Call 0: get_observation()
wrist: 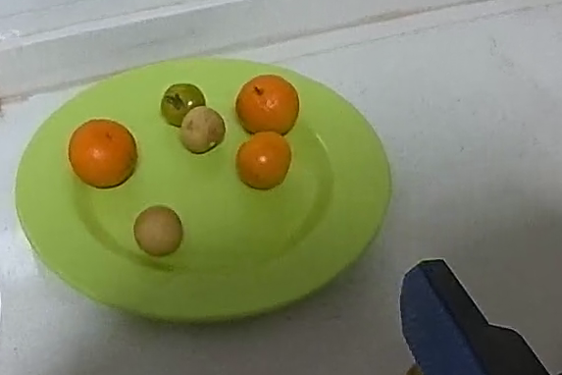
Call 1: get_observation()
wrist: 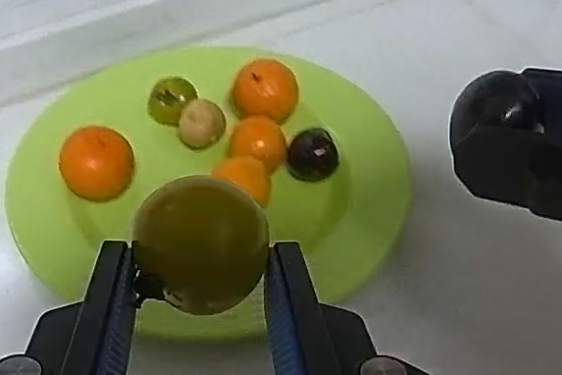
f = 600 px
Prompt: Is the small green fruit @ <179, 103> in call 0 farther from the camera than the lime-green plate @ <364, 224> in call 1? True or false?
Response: True

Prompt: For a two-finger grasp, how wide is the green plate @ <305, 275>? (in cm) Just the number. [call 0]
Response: 21.6

